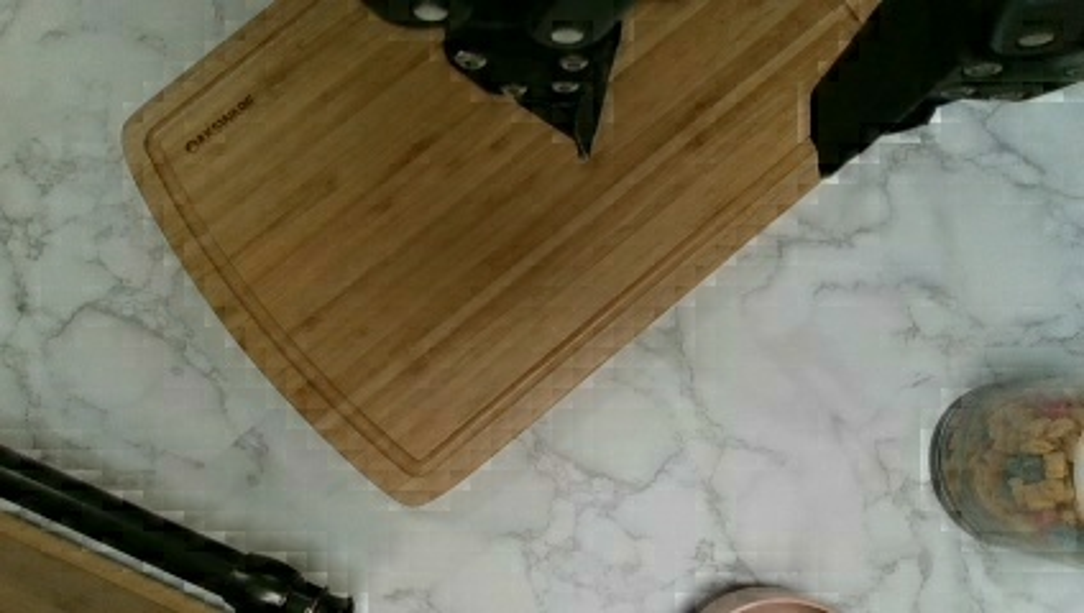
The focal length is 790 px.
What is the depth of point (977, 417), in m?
0.44
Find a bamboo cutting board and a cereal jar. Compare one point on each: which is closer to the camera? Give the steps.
Bamboo cutting board: at (448, 269), depth ≈ 46.4 cm
Cereal jar: at (1016, 466), depth ≈ 39.1 cm
Compare the depths: 39.1 < 46.4
Answer: cereal jar
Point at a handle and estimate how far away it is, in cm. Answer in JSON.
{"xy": [154, 550], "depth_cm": 37.1}
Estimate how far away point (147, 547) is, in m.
0.37
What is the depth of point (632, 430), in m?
0.47
